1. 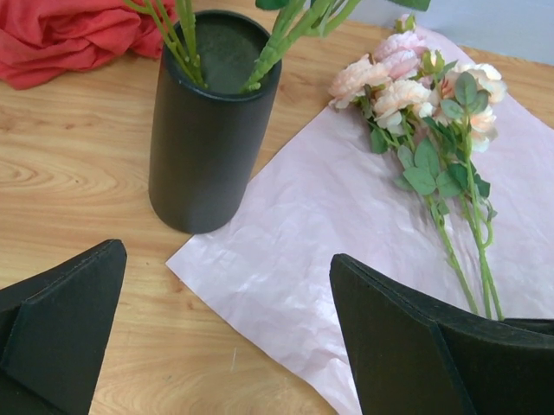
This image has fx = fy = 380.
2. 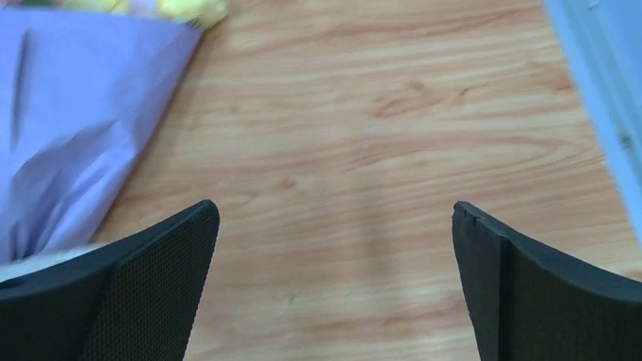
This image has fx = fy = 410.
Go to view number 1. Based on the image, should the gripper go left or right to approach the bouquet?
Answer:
right
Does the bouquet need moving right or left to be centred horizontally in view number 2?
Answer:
right
